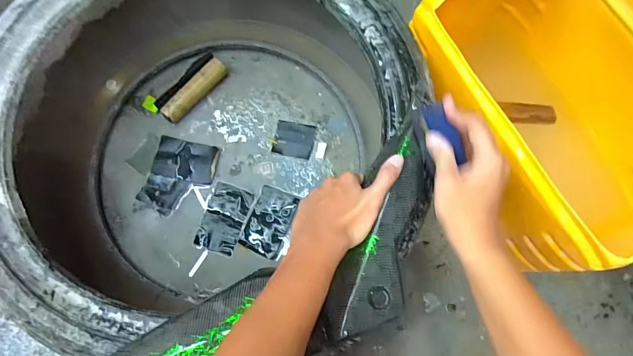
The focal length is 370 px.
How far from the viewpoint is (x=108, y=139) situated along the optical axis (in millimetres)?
649

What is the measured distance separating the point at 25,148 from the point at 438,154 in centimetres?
59.9

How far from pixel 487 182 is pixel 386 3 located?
273 millimetres

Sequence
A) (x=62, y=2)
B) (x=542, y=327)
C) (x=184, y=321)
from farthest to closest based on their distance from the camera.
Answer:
(x=62, y=2), (x=184, y=321), (x=542, y=327)

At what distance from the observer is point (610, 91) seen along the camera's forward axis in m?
0.555

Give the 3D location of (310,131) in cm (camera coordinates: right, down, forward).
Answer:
(-1.1, -8.4, 67.2)

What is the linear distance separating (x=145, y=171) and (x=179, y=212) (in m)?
0.100

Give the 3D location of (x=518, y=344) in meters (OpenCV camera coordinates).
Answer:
(0.163, 0.135, 0.298)

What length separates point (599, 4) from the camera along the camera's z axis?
0.508 m

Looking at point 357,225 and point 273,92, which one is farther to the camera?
point 273,92

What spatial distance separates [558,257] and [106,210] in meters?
0.683

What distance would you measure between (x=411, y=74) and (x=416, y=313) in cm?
38.4

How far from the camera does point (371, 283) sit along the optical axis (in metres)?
0.366

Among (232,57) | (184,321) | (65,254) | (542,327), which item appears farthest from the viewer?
(232,57)

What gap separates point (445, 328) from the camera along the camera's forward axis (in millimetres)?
601

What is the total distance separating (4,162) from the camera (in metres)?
0.422

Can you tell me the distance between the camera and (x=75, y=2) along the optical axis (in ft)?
1.563

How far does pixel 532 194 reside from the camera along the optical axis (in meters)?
0.439

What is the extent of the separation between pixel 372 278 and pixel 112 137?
1.776ft

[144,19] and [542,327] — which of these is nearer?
[542,327]

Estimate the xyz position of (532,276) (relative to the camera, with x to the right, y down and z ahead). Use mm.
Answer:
(356, 163, 611)

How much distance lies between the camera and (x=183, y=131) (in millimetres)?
668

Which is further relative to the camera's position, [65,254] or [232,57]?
[232,57]
